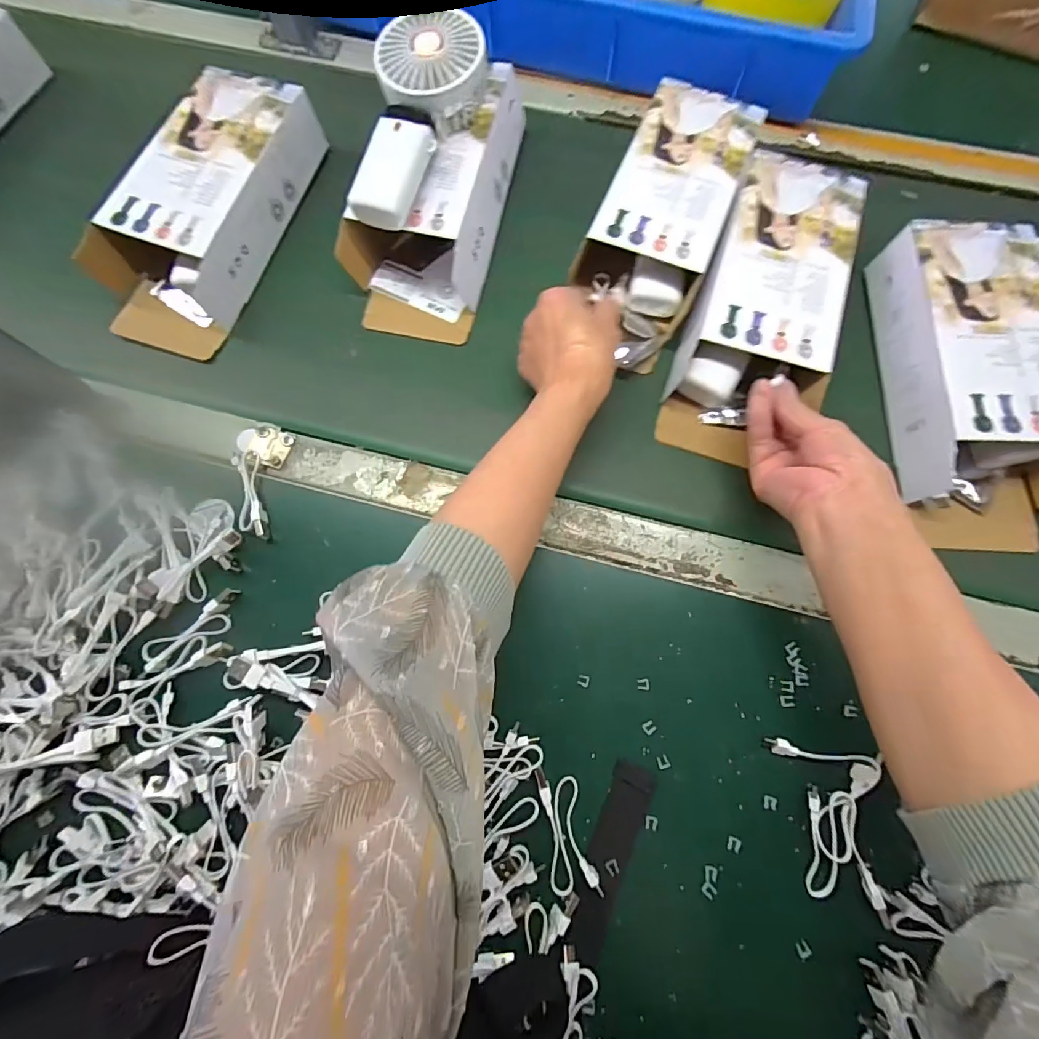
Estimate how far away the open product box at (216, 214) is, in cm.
41.6
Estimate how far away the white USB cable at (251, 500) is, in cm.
36.0
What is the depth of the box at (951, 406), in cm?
36.9
